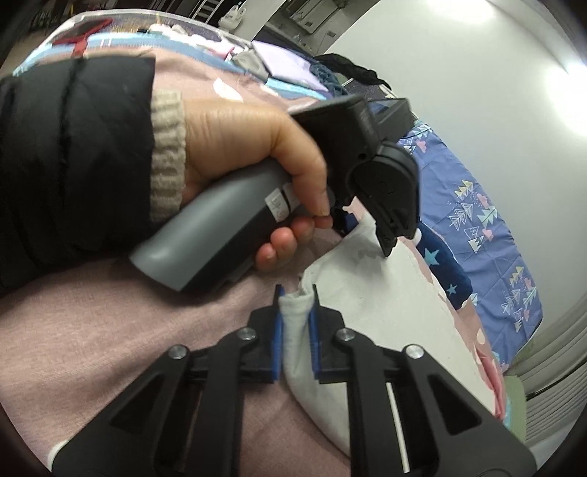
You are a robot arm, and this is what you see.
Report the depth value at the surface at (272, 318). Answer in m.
About 0.092 m.
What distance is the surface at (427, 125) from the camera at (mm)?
About 1006 mm.
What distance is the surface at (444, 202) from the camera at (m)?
About 0.939 m.
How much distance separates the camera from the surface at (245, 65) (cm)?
About 41.3 cm.
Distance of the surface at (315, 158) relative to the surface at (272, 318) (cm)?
About 7.8 cm.
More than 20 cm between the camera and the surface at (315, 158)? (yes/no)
No.
